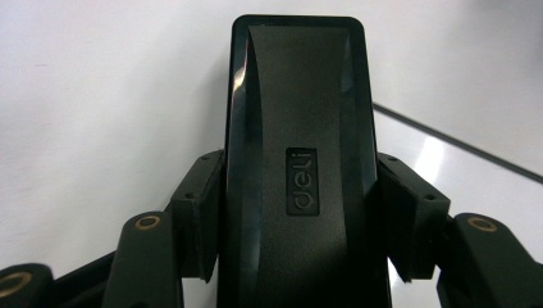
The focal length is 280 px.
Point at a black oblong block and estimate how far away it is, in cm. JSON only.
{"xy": [302, 256], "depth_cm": 7.2}
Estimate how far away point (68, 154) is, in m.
0.125
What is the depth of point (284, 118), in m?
0.082
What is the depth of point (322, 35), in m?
0.090
